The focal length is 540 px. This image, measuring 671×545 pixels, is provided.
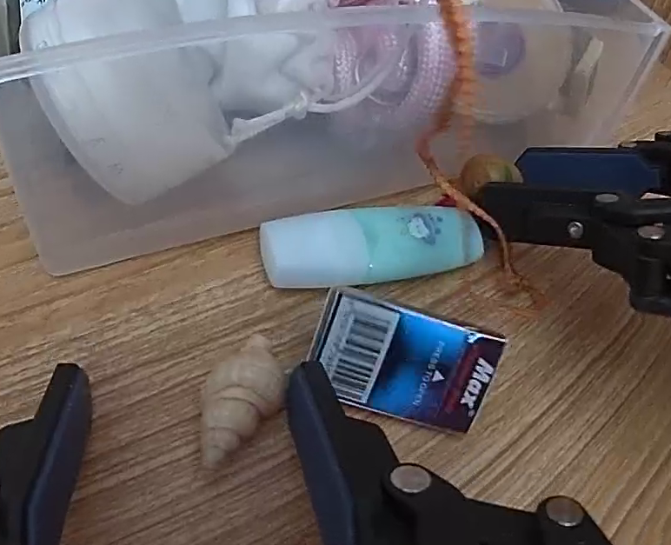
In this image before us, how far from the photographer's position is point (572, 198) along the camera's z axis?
14.9 centimetres

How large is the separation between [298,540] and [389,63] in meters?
0.116

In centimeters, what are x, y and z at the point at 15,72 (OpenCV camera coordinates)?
(-5.4, -3.6, 7.7)

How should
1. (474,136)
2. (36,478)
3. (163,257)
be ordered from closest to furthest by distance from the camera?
(36,478)
(163,257)
(474,136)

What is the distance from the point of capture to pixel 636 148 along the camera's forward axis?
0.588 feet

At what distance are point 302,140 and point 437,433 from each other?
0.281 feet

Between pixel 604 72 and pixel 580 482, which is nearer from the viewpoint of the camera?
pixel 580 482

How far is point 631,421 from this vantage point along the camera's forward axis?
15.8 centimetres

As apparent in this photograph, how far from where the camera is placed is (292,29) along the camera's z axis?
0.335 feet

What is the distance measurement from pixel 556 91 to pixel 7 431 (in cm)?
20.1

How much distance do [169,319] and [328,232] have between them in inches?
1.98

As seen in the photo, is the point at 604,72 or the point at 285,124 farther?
the point at 604,72

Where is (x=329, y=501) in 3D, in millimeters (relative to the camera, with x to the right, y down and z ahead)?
(1, 39, 85)

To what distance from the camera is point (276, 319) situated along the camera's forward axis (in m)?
0.148

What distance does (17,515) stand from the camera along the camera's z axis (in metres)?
0.064

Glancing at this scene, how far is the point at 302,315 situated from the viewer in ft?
0.493

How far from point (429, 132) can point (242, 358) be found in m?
0.085

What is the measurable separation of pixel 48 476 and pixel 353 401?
0.079m

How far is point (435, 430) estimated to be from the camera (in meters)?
0.140

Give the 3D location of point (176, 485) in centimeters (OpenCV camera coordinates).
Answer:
(-3.4, 5.0, 11.3)

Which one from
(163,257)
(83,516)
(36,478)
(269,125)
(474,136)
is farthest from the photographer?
(474,136)

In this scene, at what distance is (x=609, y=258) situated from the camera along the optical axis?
13.4cm

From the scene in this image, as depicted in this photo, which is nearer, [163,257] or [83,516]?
[83,516]
